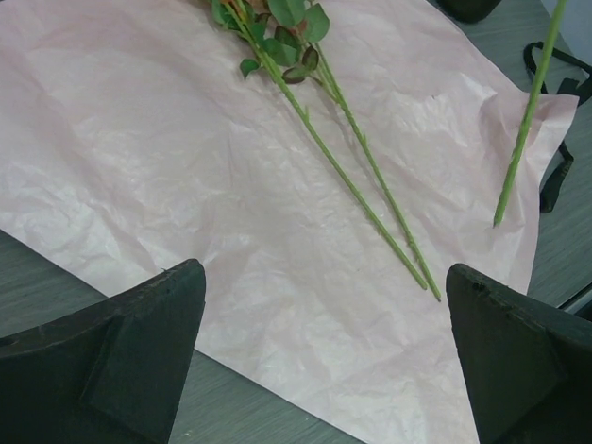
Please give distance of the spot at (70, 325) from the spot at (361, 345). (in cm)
30.3
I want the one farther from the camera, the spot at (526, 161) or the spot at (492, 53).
spot at (492, 53)
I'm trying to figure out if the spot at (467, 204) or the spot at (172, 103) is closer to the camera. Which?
spot at (172, 103)
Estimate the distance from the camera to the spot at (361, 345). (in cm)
36.0
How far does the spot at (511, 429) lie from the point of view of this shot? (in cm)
9.1
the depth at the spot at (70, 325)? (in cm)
9.0
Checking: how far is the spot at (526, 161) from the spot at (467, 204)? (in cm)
10.2
